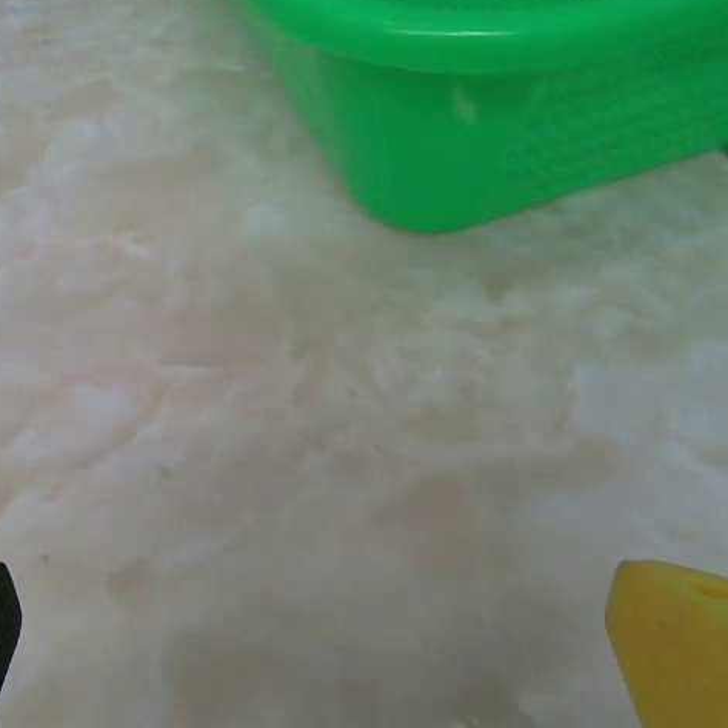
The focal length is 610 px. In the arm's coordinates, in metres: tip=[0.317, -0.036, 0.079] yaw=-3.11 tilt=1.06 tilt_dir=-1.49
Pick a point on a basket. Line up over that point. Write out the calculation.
Basket: at (460, 108)
Spot straight below the gripper: (333, 664)
Offset right in the picture ≈ 0.040 m
Offset up in the picture ≈ 0.123 m
Picture right, in the arm's axes = (cos(yaw), sin(yaw)) = (cos(-3.11), sin(-3.11)) = (-1.000, -0.032)
Picture up, in the arm's axes = (-sin(yaw), cos(yaw)) = (0.032, -1.000)
Move = offset right × picture right + offset up × picture up = 0.040 × (-1.000, -0.032) + 0.123 × (0.032, -1.000) = (-0.036, -0.124) m
Target = tip + move = (0.317, -0.036) + (-0.036, -0.124) = (0.281, -0.160) m
Length of the move = √((-0.036)² + (-0.124)²) = 0.129 m
Lined up before moving (within 0.02 m)? 0.129 ≥ 0.02, so no
